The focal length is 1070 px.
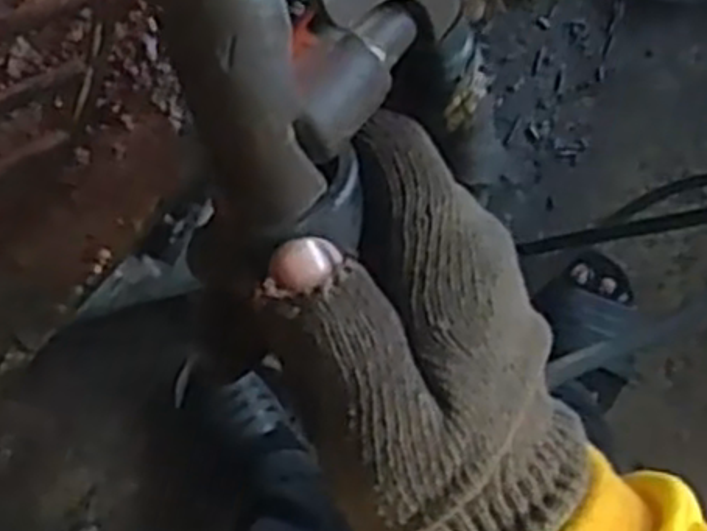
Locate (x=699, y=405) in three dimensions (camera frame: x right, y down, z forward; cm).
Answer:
(40.7, 16.5, 123.7)

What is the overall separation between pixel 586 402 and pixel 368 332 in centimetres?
92.6

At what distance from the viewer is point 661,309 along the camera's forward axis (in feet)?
3.876

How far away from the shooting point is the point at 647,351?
1202 millimetres

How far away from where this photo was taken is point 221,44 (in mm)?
214

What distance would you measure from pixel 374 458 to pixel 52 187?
135 millimetres

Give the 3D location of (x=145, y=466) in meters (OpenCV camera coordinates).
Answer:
(-0.235, 0.228, 1.248)

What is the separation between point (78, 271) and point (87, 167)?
0.104ft

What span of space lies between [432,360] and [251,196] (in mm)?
62

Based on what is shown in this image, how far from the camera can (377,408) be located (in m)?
0.260

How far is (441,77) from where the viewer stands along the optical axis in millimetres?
275

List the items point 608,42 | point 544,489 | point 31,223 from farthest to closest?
point 608,42, point 31,223, point 544,489

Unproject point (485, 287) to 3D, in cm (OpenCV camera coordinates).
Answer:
(3.5, 0.6, 28.0)

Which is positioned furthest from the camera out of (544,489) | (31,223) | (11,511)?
(11,511)

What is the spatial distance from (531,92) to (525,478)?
36.82 inches

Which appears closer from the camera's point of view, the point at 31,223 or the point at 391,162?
the point at 391,162

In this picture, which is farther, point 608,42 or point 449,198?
point 608,42

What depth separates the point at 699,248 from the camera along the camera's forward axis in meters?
1.160

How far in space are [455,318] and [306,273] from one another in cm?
4.2

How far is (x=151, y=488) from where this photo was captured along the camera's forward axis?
4.077 feet

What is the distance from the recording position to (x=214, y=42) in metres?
0.213

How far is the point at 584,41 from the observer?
116.4 cm

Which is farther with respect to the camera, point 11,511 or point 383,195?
point 11,511
